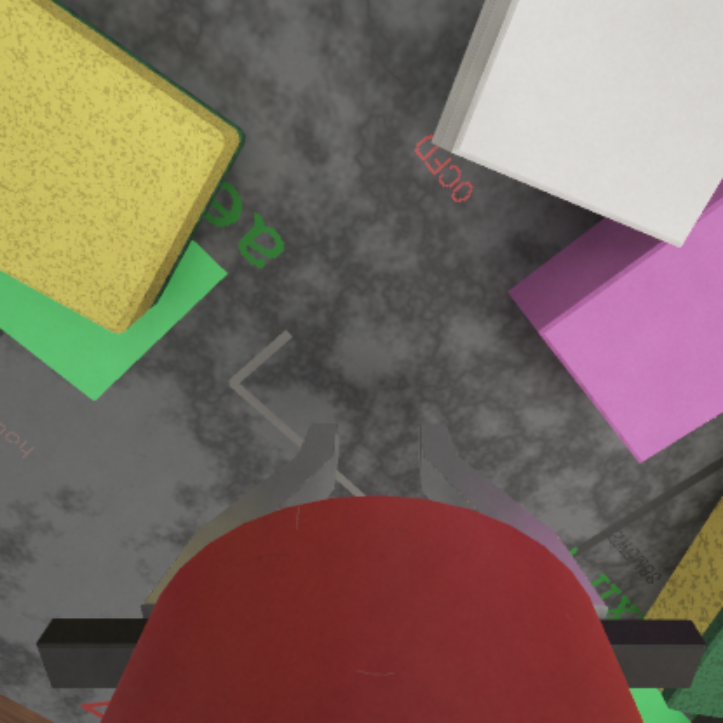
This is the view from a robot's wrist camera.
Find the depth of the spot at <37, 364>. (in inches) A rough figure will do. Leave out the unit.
7
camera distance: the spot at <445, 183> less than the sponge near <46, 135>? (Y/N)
N
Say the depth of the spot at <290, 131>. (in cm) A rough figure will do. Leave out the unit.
14
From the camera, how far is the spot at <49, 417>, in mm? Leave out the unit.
179
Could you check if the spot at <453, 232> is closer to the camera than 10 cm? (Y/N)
N
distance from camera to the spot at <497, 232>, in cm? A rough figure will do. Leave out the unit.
15
